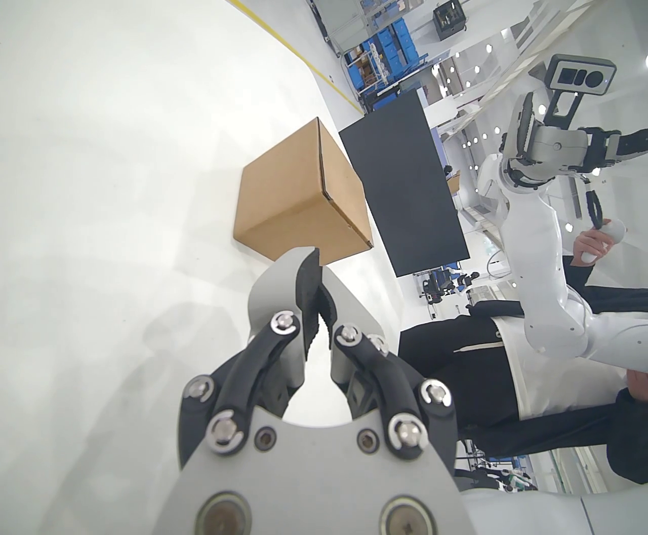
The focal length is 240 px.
What's the distance from my viewpoint to the carton seen at (297, 193) (meters)? No need to be exact. Return JSON. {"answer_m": 0.16}
Camera distance of the point at (450, 156) (meters)? No need to be exact. Return JSON. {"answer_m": 6.74}
What's the camera's distance to the point at (95, 382) (meters)? No need to be exact. Return JSON. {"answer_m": 0.10}
distance from camera to the point at (209, 352) (meters)? No need to be exact. Return JSON. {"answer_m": 0.14}
What's farther from the viewpoint: the point at (112, 134) or the point at (410, 111)? Return JSON. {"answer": "point at (410, 111)"}
What's the z-distance of the point at (380, 49) from the camera (meters)? No need to be exact. Return JSON. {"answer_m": 5.56}
